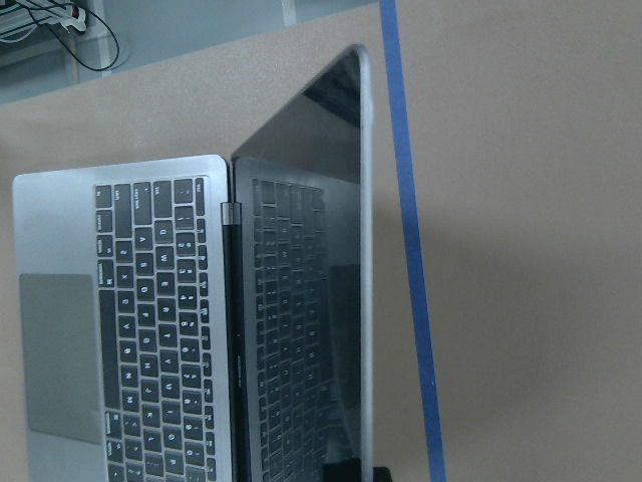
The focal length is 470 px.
Estimate the distance from the camera to pixel 217,66. No need to be exact. Write numbers in words. Three hundred thirty-eight millimetres.
For this photo, is pixel 543,250 or pixel 84,161 closer to the camera? Pixel 543,250.
For this image, determine the depth of pixel 423,432. No need to be exact. Write numbers in words. Three hundred five millimetres.
Compute the depth of pixel 94,93 in camera coordinates. No need to be exact. Write numbers in words. Three hundred seventy-two millimetres.
What's the distance to pixel 271,69 from the camera position? No need to be exact. Write numbers in words. Three hundred twenty-six millimetres.
Between pixel 217,66 and pixel 543,250, how far is it? No need to be exact. Write numbers in words. Two hundred fifty-four millimetres.
Determine whether pixel 464,358 is positioned at a distance of less than 120 millimetres from the camera. No.
